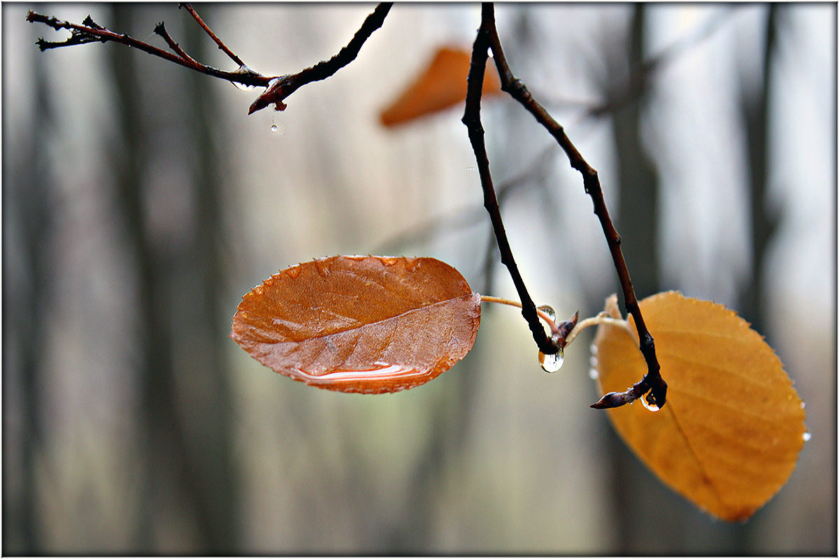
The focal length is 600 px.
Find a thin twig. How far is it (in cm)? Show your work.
Position in the image: (490, 189)
Endpoints: (482, 21), (540, 350)
Size in the image = √((540 - 482)² + (350 - 21)²) = 334 px
Real size ≈ 5.7 cm
Depth = focal length · real size / size in the image = 600 · 5.7 / 334 = 10.2 cm
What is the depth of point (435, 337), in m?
0.12
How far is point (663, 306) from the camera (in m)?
0.15
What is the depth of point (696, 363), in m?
0.15
